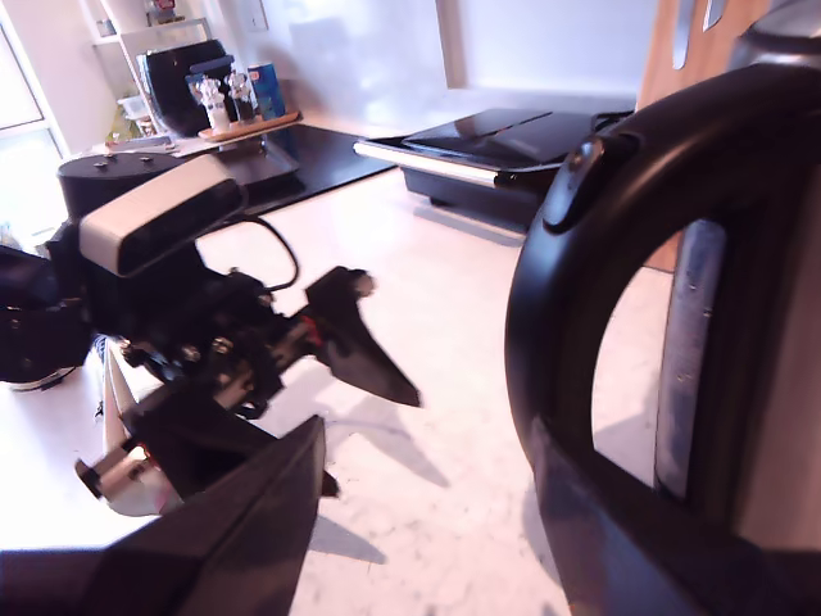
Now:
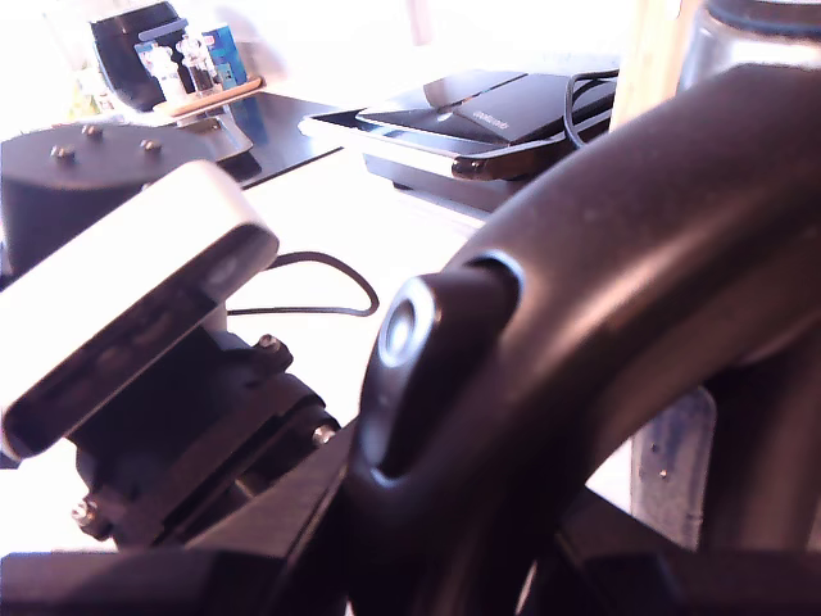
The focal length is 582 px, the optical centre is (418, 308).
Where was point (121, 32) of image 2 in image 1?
[173, 65]
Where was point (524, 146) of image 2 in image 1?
[553, 166]
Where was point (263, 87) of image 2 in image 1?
[300, 120]
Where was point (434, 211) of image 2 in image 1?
[465, 225]
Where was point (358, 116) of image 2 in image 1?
[404, 141]
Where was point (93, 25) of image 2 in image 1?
[147, 56]
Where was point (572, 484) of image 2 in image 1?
on the gripper
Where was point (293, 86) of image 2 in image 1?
[329, 120]
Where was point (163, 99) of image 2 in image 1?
[208, 126]
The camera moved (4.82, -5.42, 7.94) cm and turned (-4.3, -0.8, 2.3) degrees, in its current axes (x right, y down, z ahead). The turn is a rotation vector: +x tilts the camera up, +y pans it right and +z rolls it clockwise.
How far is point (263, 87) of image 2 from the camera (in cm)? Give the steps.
Match in image 1: (300, 120)
Lens distortion: small
Corrected for the turn = (300, 120) rotated by (4.3, 0.8, -2.3) degrees = (297, 76)
Disparity in x = 297 - 263 = 34 px
Pixels from centre = 297 - 418 = -121 px
Depth = (focal length × move right - pixels from centre × move ahead) / disparity = (582 × 4.82 - (-121) × 7.94) / 34 = (2805.24 - (-960.74)) / 34 = 3765.98 / 34 = 110.8 cm
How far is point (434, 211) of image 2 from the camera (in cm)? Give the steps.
Match in image 1: (465, 225)
Lens distortion: small
Corrected for the turn = (465, 225) rotated by (4.3, 0.8, -2.3) degrees = (470, 178)
Disparity in x = 470 - 434 = 36 px
Pixels from centre = 470 - 418 = 52 px
Depth = (focal length × move right - pixels from centre × move ahead) / disparity = (582 × 4.82 - 52 × 7.94) / 36 = (2805.24 - 412.88) / 36 = 2392.36 / 36 = 66.5 cm
